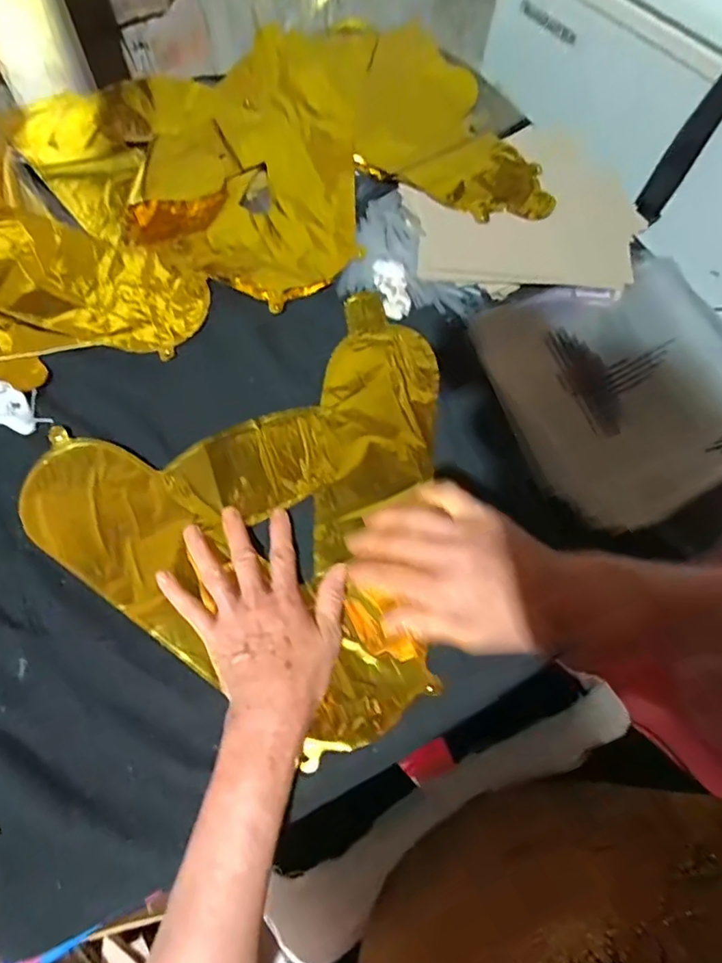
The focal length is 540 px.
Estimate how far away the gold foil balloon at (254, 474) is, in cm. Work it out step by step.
Edges: (351, 295), (348, 753)
Physical span ≈ 39.2 cm
Span in pixels = √((351 - 348)² + (753 - 295)²) = 458 px
Distance from the camera = focal length × physical span / span in pixels = 540 × 39.2 / 458 = 46.2 cm
